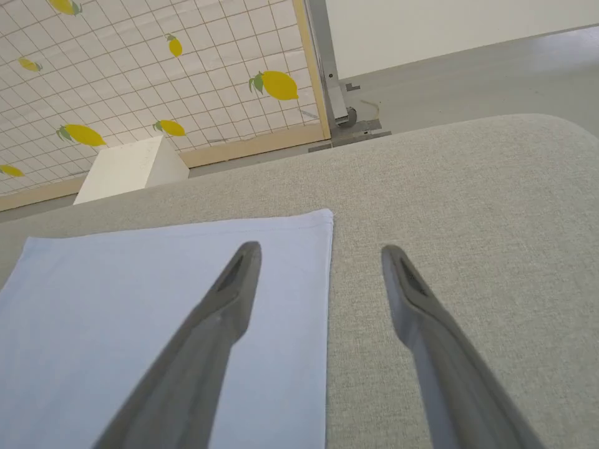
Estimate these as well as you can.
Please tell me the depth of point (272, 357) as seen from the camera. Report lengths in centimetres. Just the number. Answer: 24
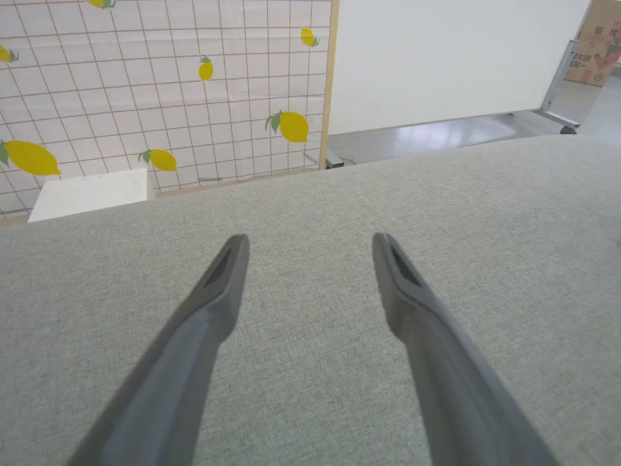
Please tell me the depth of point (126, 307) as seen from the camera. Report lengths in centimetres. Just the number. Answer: 19
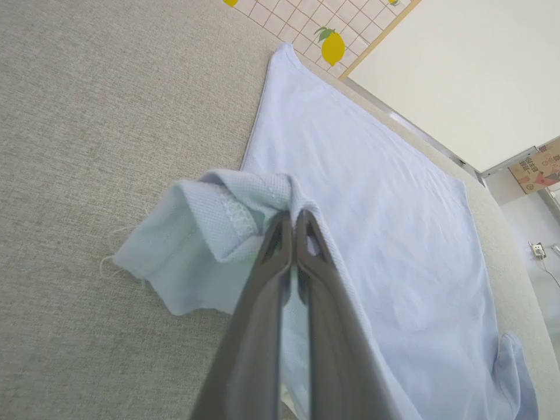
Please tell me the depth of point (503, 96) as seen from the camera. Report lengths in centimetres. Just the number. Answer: 117
